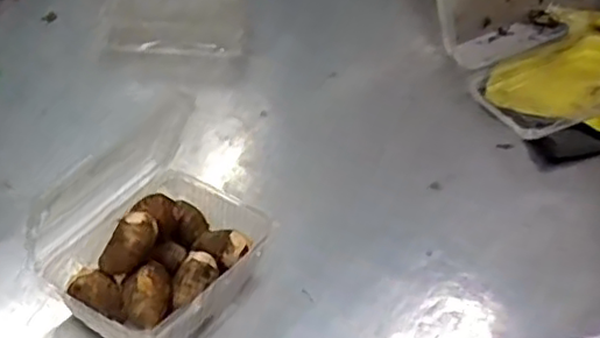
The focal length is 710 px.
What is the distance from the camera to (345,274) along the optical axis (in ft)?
2.147

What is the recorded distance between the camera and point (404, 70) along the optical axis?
33.48 inches

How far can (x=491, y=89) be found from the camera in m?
0.822

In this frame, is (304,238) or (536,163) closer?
(304,238)

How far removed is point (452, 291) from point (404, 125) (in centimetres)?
20.0

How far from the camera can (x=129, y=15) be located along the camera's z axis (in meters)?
0.808

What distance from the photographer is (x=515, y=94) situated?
80.8 cm

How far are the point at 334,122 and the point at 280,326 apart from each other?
26.1cm

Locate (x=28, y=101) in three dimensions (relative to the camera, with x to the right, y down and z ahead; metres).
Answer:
(-0.309, -0.077, 0.778)

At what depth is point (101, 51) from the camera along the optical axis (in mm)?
826

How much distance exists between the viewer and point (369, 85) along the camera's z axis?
812 millimetres

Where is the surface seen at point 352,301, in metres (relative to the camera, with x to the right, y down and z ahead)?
(0.045, 0.118, 0.635)

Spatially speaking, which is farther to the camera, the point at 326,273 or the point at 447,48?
the point at 447,48

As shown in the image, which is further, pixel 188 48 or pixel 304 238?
pixel 188 48

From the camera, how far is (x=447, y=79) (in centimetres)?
82.4

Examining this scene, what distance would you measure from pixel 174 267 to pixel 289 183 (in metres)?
0.168

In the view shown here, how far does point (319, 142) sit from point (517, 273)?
9.19 inches

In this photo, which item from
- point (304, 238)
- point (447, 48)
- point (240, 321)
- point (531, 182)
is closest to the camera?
point (240, 321)

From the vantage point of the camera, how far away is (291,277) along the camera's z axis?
636 millimetres

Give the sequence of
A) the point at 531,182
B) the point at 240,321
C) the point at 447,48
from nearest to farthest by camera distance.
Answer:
1. the point at 240,321
2. the point at 531,182
3. the point at 447,48

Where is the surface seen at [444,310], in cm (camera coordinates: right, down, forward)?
(12.5, 12.5, 63.8)

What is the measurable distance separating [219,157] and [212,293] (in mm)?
220

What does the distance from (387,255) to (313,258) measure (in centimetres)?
7.2
